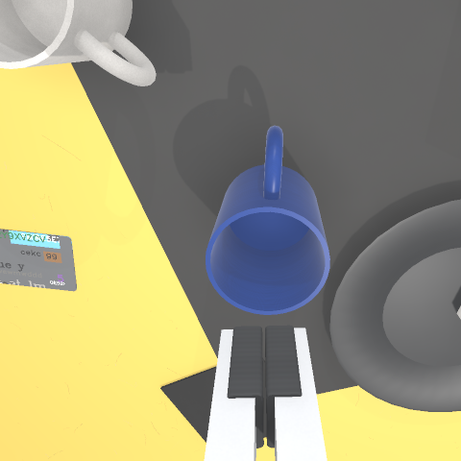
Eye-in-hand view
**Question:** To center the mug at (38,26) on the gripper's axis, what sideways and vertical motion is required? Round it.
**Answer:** Left: 14 cm, then up: 12 cm.

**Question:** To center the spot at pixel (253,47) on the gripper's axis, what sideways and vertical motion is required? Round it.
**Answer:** Left: 0 cm, then up: 10 cm.

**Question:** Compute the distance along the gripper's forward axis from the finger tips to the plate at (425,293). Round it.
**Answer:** About 16 cm.

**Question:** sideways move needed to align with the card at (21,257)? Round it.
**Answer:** Left: 20 cm.

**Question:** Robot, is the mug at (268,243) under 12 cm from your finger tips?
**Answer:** No.

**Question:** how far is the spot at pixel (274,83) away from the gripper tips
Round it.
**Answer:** About 19 cm.

